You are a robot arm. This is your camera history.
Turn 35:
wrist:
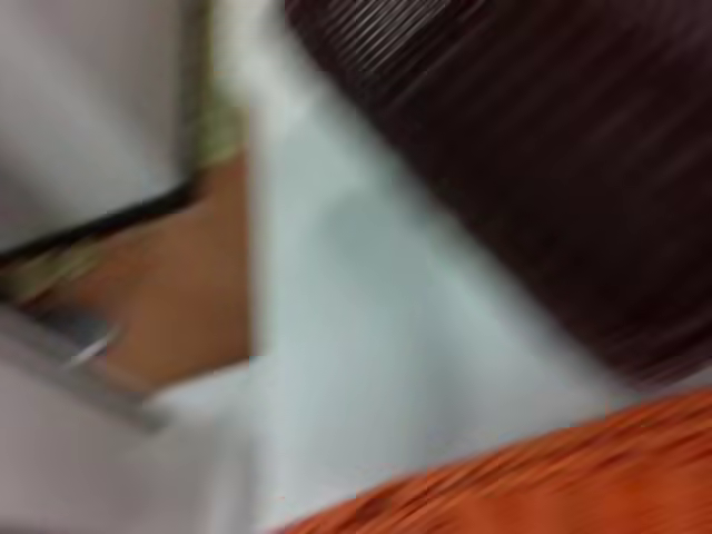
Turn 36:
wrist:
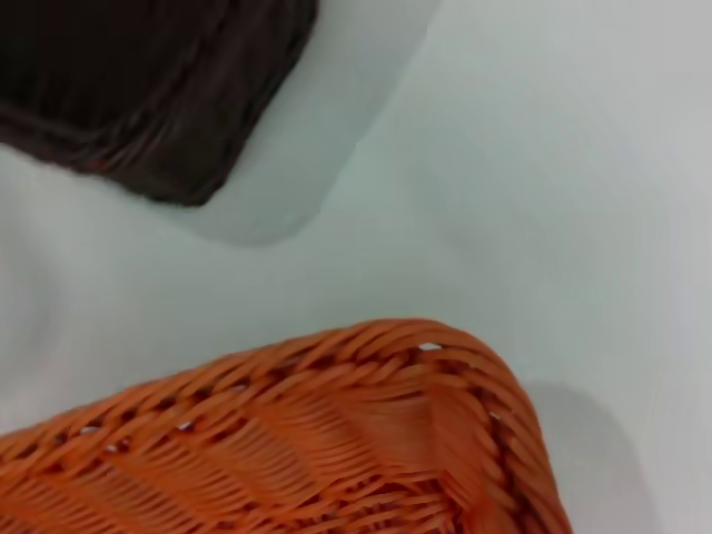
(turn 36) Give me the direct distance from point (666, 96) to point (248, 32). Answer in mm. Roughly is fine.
198 millimetres or so.
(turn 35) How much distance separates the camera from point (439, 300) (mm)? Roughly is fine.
Close to 362 millimetres.
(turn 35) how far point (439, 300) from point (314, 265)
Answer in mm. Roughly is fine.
Around 81 millimetres.
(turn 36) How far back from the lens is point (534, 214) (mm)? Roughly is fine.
Approximately 314 millimetres.
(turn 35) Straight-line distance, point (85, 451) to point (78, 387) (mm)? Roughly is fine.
About 81 millimetres, straight-line.
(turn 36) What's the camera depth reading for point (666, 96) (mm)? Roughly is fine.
About 325 millimetres.
